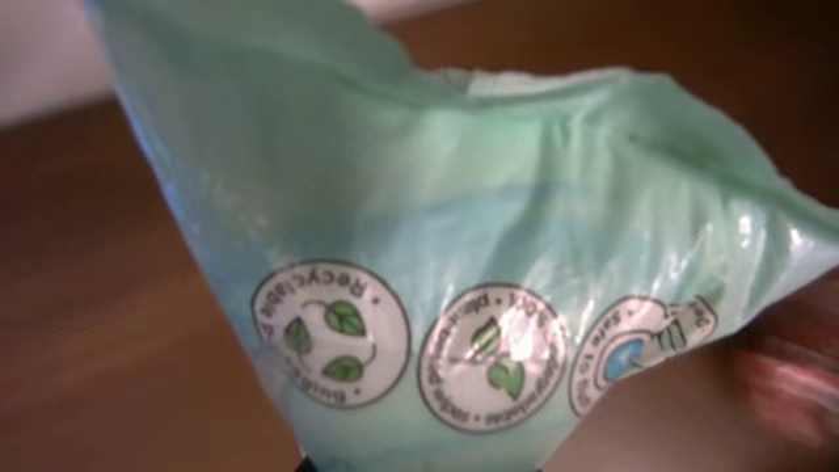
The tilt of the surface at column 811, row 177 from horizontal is 0°.
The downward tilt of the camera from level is 76°.
